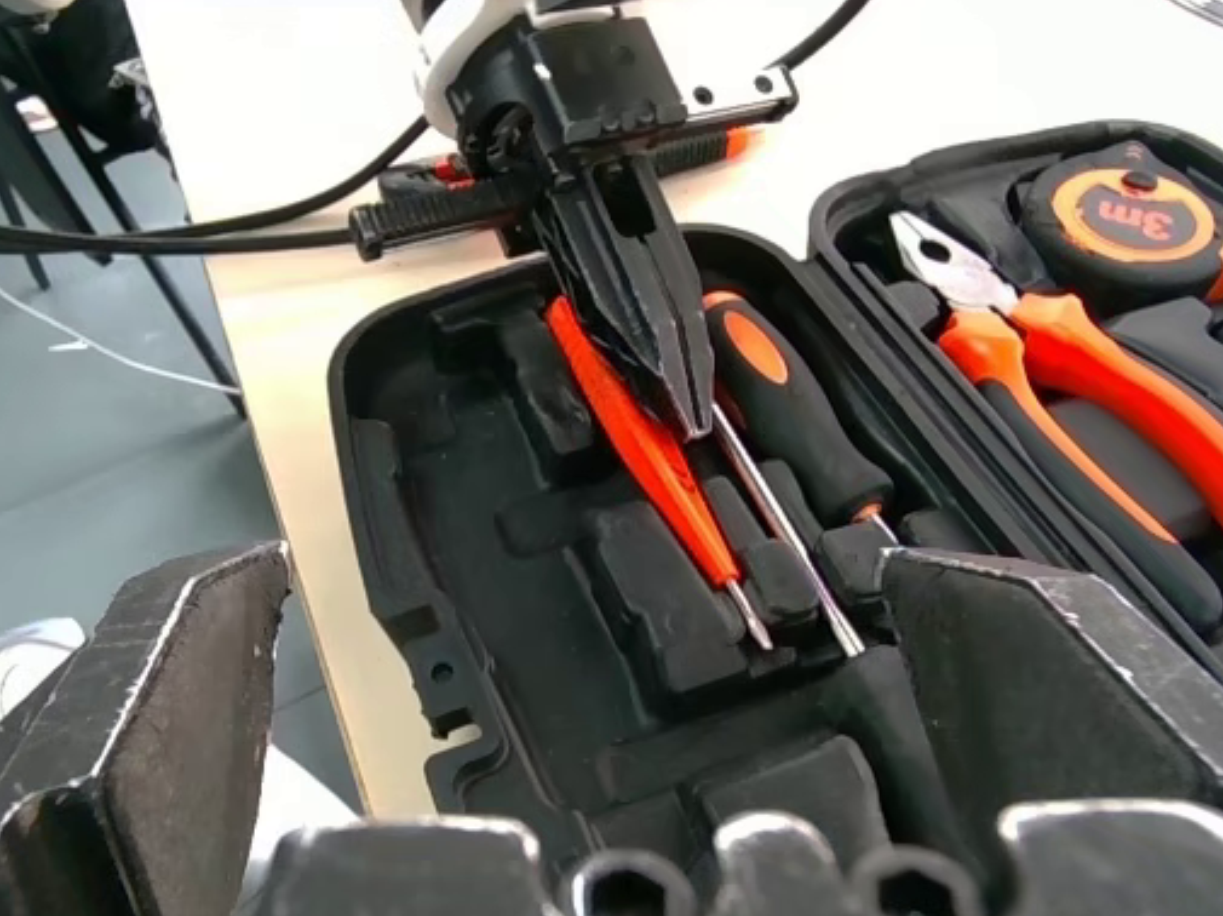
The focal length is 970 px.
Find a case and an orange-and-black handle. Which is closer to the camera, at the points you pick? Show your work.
Case: at (606, 706), depth ≈ 22.0 cm
Orange-and-black handle: at (986, 350), depth ≈ 25.3 cm
Compare the depths: 22.0 < 25.3
Closer to the camera: case
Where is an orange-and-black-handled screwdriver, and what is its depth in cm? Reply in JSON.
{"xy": [642, 442], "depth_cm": 24.0}
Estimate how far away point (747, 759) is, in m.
0.203
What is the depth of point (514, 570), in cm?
24.5
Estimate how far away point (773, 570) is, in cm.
22.0
